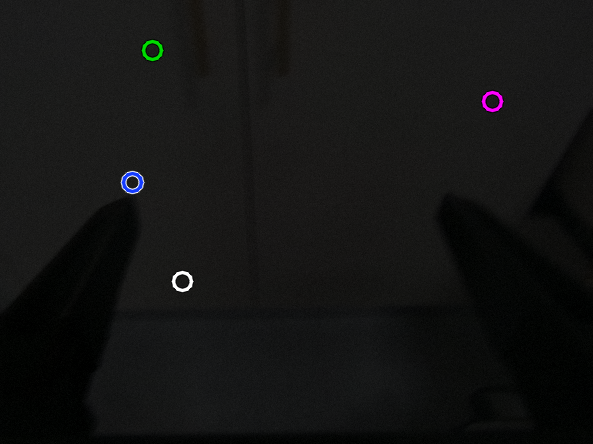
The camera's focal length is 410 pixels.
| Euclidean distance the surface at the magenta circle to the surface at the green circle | 15.7 inches |
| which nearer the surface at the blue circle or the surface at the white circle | The surface at the blue circle |
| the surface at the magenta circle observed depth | 20.0 inches |
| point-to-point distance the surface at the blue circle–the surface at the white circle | 9.0 inches |
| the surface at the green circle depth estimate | 16.7 inches |
